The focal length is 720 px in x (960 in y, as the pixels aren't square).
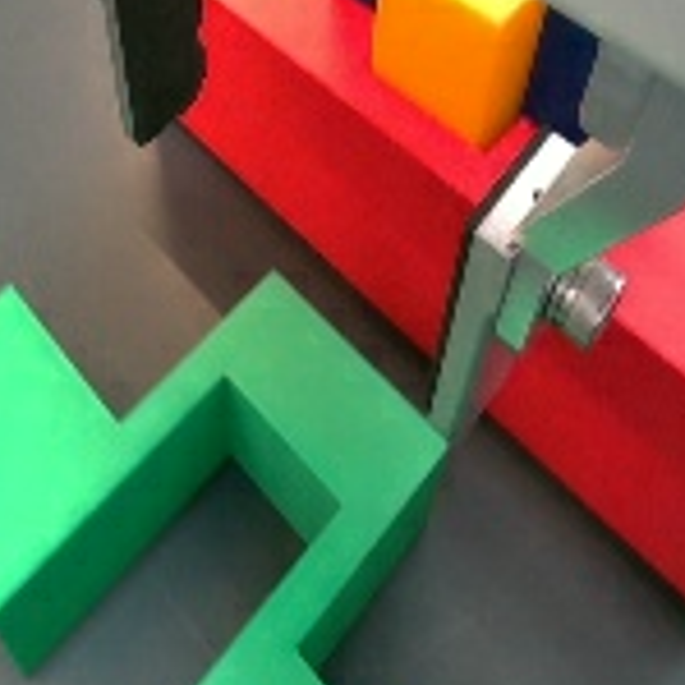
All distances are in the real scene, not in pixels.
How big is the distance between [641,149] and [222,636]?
13.1cm

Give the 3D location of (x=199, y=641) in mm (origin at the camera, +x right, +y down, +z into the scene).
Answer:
(-37, 58, 180)

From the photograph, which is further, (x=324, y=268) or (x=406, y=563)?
(x=324, y=268)

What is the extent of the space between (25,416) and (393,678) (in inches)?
4.14

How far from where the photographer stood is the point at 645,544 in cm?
19.4

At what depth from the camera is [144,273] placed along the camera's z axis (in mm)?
237

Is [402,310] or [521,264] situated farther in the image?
[402,310]

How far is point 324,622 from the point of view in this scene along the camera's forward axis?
0.162 m

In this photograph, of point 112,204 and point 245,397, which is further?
point 112,204

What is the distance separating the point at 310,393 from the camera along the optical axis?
0.183 m

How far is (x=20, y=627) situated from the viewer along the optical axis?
15.9 cm

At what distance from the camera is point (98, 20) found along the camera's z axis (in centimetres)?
30.3

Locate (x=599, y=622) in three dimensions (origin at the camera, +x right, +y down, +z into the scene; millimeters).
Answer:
(66, 55, 192)

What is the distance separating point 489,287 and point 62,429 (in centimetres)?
10.7

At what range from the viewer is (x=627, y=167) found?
0.103 meters

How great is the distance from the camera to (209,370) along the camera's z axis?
0.184m

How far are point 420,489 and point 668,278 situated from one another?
0.068 metres

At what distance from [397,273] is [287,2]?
0.234 ft

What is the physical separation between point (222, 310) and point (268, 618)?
3.83 inches

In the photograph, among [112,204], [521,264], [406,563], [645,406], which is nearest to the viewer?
[521,264]

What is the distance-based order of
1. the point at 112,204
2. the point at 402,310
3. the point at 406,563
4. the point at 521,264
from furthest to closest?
the point at 112,204, the point at 402,310, the point at 406,563, the point at 521,264

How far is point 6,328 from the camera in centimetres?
18.5

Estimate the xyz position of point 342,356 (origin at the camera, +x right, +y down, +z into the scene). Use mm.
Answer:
(0, 3, 189)
